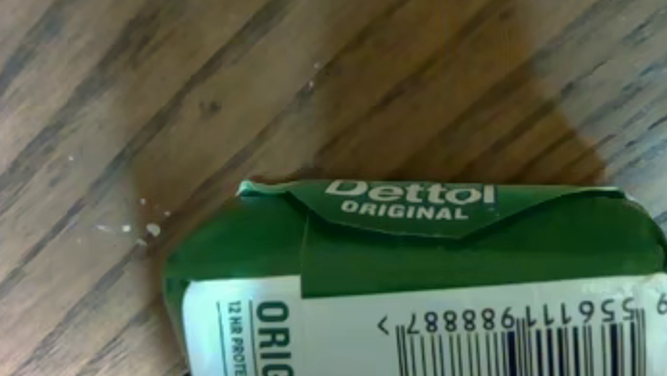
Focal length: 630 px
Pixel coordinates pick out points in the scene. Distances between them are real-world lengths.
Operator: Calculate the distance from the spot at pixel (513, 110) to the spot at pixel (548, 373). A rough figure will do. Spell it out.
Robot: thirty-three millimetres
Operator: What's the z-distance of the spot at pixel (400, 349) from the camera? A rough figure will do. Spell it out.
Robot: seventy millimetres
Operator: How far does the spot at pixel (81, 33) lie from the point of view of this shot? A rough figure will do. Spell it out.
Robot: eighty-three millimetres
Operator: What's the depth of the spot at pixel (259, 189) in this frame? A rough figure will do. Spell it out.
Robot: eighty-seven millimetres
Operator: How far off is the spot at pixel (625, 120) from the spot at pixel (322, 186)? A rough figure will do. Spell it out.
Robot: forty-one millimetres
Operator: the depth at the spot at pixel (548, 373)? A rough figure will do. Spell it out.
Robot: sixty-eight millimetres
